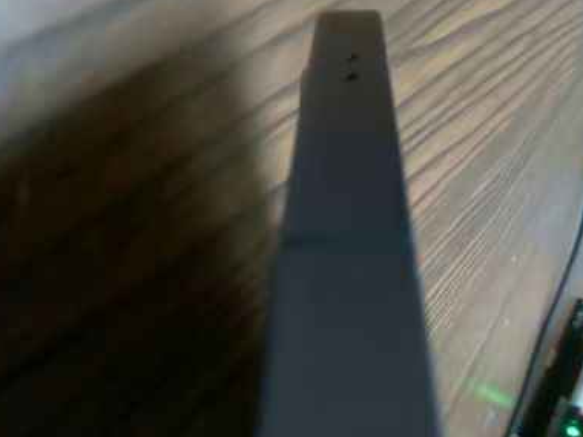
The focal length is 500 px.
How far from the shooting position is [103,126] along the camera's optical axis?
0.230 ft

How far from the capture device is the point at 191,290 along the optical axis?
0.292 ft

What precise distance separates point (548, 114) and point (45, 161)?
228 mm

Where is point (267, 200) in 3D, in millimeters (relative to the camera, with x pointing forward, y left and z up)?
(97, 4, 4)

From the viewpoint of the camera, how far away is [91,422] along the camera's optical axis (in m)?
0.081

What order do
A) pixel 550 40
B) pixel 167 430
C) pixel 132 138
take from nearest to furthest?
pixel 132 138, pixel 167 430, pixel 550 40

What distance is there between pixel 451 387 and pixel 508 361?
0.102 metres

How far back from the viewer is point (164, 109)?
0.076m

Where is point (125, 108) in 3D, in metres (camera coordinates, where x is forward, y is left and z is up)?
(0.071, 0.023, 0.015)

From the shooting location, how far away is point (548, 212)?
11.03 inches

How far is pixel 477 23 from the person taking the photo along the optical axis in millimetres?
145

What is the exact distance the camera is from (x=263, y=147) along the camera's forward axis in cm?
9.3

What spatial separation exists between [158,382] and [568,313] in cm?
46.3

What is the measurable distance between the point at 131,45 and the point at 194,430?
0.053m

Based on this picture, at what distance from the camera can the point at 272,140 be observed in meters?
0.094

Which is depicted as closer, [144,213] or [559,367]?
[144,213]

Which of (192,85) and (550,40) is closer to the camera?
(192,85)

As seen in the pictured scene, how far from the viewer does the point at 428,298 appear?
171 mm

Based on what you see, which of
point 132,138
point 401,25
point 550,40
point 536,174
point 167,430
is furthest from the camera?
point 536,174

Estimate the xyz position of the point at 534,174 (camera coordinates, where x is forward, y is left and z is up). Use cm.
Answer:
(23.6, -12.1, 2.2)

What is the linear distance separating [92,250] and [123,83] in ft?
0.077

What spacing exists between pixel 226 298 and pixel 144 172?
0.031 m

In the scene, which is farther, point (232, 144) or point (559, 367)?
point (559, 367)
